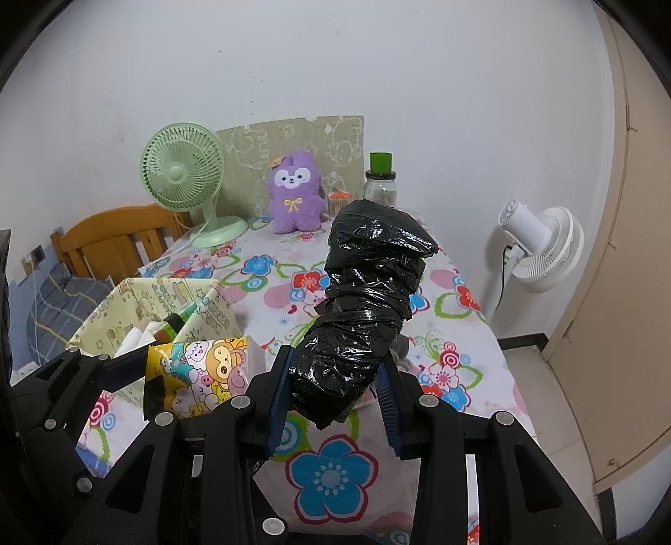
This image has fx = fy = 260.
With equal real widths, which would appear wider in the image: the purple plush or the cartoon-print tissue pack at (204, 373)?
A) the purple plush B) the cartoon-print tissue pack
B

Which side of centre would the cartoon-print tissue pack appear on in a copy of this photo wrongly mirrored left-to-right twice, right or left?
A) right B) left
B

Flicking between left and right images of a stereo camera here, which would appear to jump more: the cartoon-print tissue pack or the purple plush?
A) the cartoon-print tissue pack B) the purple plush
A

